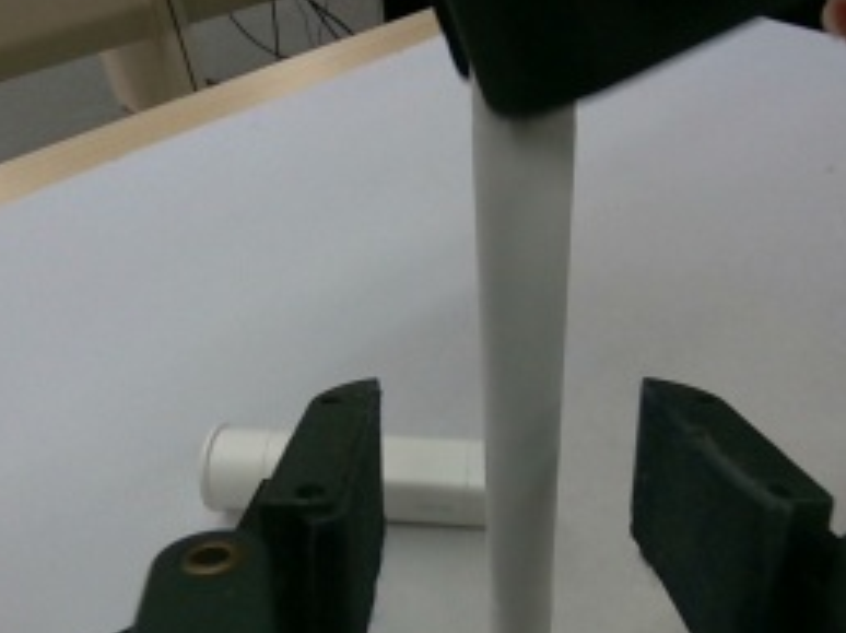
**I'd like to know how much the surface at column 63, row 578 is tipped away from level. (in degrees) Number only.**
0

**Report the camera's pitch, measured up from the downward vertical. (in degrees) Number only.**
50

